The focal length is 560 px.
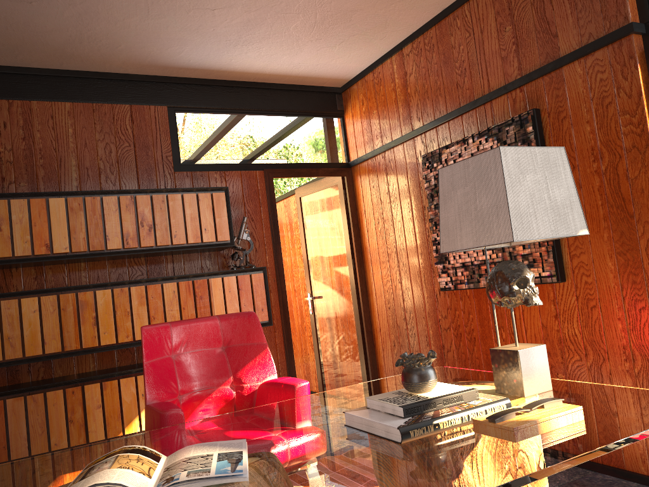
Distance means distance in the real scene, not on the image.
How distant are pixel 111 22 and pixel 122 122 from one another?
2.57 ft

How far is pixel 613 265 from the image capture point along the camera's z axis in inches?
99.7

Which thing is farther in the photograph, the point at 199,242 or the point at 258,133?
the point at 258,133

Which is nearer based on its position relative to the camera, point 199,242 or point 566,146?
point 566,146

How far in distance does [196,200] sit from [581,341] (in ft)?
7.61

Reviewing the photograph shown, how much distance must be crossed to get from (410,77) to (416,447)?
2886 mm

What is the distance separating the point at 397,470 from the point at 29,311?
2543mm

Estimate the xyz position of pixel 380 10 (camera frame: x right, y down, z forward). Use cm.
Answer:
(33, -136, 327)

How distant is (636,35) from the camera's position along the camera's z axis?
7.82 ft

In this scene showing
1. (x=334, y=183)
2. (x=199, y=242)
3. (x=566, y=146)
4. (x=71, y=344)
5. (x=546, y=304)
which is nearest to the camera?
(x=566, y=146)

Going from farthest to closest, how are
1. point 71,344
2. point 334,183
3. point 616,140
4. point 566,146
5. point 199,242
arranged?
point 334,183 → point 199,242 → point 71,344 → point 566,146 → point 616,140

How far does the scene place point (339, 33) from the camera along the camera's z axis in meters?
3.51

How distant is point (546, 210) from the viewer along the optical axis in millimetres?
1624

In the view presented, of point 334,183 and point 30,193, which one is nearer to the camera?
point 30,193

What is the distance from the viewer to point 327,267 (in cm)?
470

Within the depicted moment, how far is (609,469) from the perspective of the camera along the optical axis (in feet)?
8.55

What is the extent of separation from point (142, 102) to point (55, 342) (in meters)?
1.65

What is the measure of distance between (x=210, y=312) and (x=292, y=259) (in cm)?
215

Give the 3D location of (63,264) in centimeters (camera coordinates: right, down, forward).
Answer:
(-158, 12, 341)

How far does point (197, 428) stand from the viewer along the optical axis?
179 cm

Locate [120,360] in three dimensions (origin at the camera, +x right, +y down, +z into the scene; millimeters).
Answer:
(-1274, 729, 3502)

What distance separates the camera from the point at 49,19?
293cm

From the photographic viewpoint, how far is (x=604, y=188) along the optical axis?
100 inches
